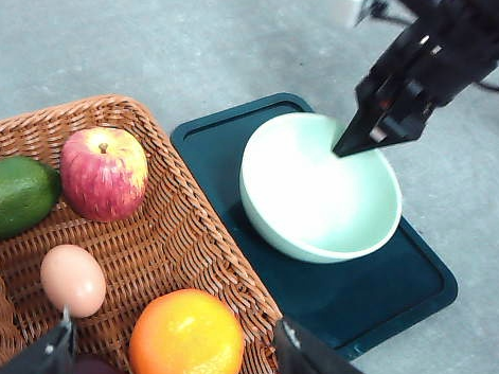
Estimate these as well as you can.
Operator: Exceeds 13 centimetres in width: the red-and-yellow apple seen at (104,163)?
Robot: No
